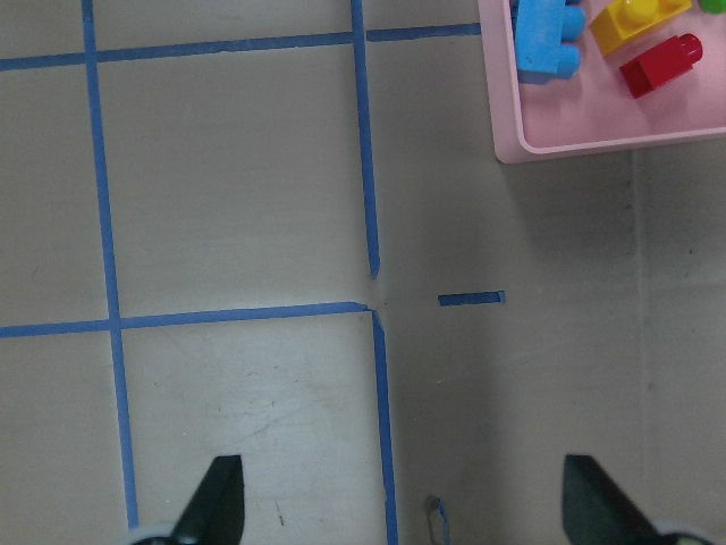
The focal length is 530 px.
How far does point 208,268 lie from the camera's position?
480mm

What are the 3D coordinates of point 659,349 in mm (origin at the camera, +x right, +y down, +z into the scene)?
(269, 68, 481)

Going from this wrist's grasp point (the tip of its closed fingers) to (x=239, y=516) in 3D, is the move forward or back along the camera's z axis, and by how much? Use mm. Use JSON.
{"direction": "back", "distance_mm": 19}

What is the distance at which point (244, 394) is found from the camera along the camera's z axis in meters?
0.485

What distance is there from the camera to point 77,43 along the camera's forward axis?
0.470m

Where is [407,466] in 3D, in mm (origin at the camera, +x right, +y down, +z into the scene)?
(39, 177, 488)

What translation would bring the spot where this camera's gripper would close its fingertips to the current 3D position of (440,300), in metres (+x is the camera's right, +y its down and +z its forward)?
(0.056, -0.034, 0.320)

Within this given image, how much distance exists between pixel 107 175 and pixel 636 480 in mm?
561

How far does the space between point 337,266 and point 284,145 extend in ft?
0.388

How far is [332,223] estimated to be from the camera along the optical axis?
0.477 m

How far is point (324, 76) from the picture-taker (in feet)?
1.543

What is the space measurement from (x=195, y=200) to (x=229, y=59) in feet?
0.424

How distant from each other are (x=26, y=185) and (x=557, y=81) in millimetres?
487

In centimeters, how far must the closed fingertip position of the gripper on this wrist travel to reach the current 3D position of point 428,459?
34.9

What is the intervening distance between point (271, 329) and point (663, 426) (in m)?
0.371

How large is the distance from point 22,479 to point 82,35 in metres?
0.412

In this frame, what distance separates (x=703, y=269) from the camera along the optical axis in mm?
477

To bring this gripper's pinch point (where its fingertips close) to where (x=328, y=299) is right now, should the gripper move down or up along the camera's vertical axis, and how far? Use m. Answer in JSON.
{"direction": "up", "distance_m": 0.035}

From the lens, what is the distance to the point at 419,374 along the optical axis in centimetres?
48.3

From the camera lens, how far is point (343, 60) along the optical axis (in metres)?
0.470

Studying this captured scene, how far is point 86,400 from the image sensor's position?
0.487 metres

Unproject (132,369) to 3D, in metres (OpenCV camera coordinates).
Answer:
(-0.216, 0.087, 0.485)
